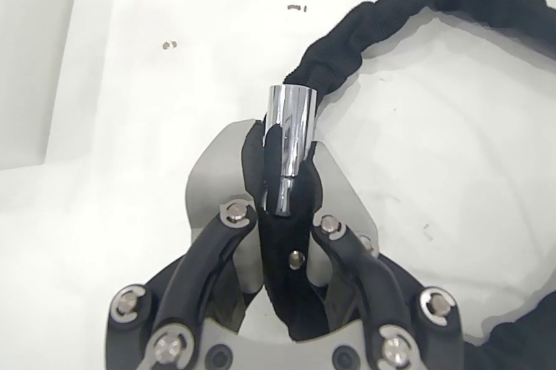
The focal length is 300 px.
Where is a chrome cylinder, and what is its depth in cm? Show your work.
Pixel: (291, 103)
Opposite edges: (281, 216), (293, 85)
Apparent span = sqrt((293 - 281)^2 + (216 - 85)^2) = 132 px
Actual span: about 5.3 cm
Distance = focal length * actual span / apparent span = 300 * 5.3 / 132 = 12.0 cm
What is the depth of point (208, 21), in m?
0.182
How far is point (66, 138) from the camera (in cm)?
17.3
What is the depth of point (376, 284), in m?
0.072
